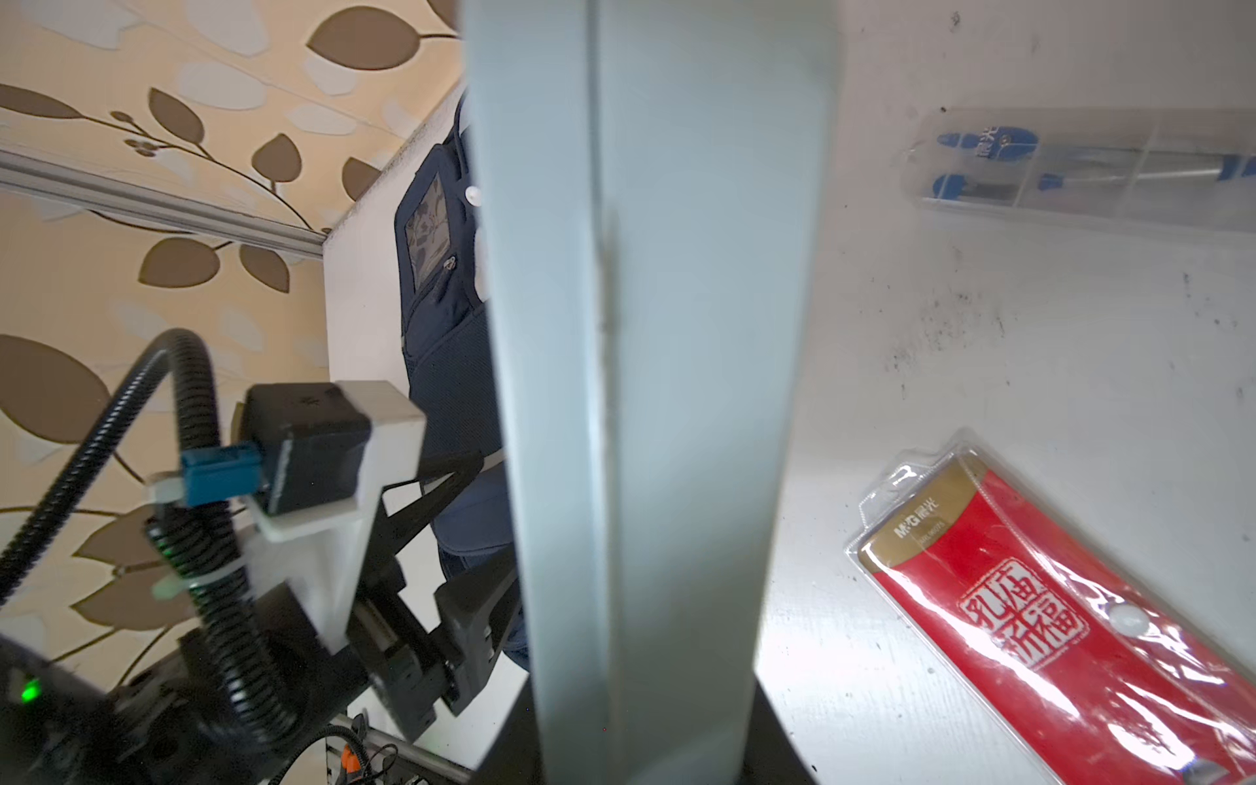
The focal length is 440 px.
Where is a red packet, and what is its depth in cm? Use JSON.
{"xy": [1127, 704], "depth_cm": 18.4}
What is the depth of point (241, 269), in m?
0.720
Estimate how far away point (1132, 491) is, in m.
0.186
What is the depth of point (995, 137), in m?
0.217
